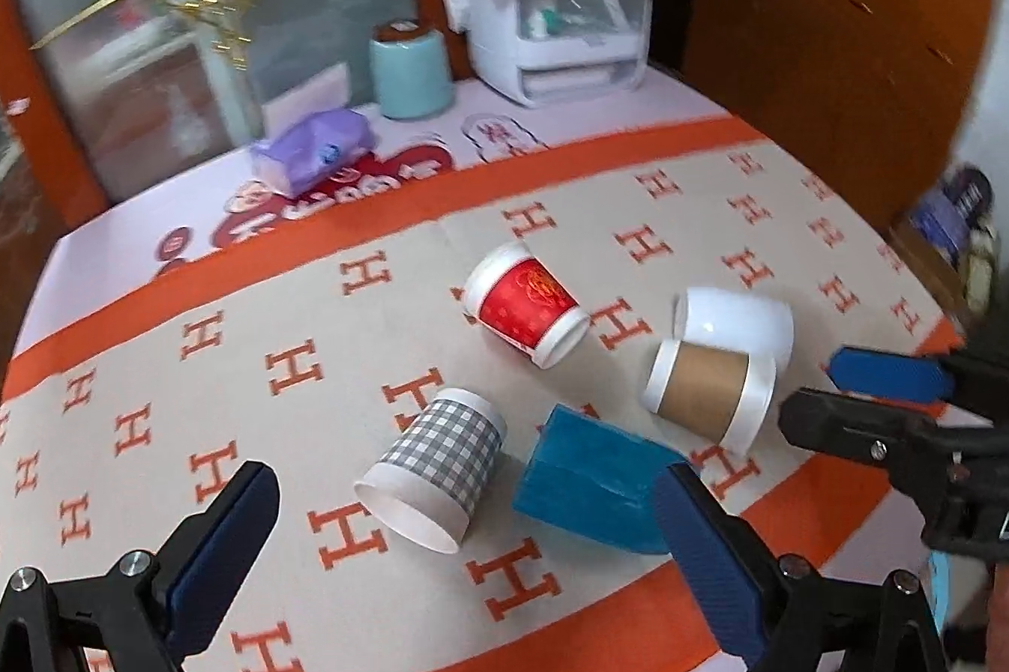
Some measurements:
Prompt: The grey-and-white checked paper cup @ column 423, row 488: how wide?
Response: About 5.8 centimeters.

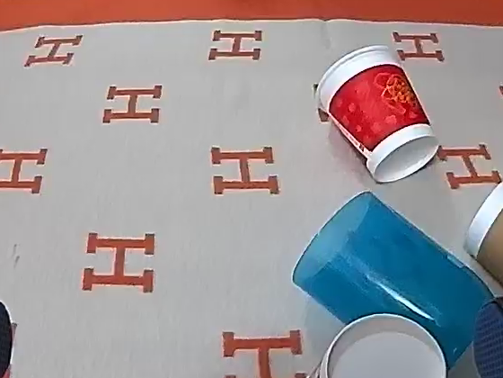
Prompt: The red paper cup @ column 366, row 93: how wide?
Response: About 5.8 centimeters.

